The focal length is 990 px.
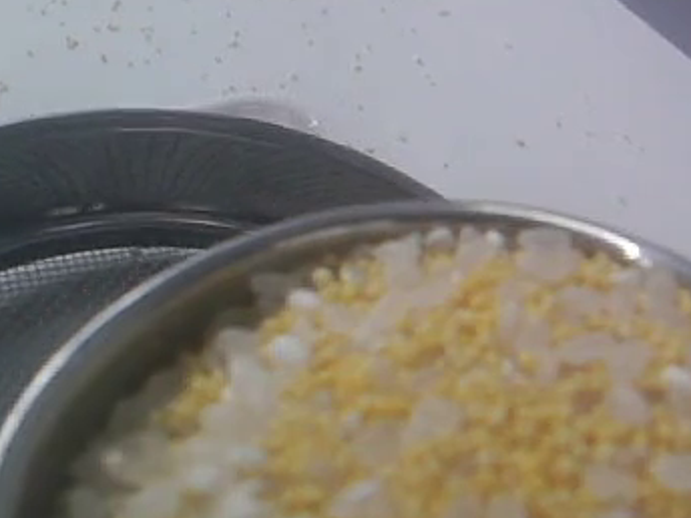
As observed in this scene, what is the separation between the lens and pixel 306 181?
32.3 centimetres

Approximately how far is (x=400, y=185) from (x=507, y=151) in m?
0.092

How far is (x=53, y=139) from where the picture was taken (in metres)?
0.291

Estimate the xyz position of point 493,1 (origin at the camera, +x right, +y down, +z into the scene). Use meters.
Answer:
(0.070, -0.122, 0.461)

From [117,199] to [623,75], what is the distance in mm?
239

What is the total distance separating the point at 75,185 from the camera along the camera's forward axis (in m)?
0.309

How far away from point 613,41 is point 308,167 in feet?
0.681

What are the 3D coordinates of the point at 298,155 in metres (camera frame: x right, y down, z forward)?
(-0.015, -0.033, 0.316)

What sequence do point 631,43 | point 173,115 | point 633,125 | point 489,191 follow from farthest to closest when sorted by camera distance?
point 631,43
point 633,125
point 489,191
point 173,115

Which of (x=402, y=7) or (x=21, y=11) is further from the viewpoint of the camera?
(x=402, y=7)

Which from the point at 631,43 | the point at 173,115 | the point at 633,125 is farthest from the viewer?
the point at 631,43

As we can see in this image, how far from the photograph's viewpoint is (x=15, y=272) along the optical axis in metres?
0.313

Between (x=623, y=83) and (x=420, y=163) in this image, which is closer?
(x=420, y=163)

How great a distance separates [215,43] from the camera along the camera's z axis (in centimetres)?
41.0

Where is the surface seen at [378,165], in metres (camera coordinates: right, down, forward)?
(0.011, -0.030, 0.315)

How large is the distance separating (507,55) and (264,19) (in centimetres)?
10.8

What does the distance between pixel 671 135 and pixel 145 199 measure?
22.5 cm

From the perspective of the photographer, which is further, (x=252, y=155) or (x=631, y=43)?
(x=631, y=43)

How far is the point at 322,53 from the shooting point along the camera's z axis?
41.5 centimetres

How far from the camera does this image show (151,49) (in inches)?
15.79

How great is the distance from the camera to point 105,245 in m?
0.326

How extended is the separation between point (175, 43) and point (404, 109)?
0.096 m

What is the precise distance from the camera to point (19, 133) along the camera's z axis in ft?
0.927
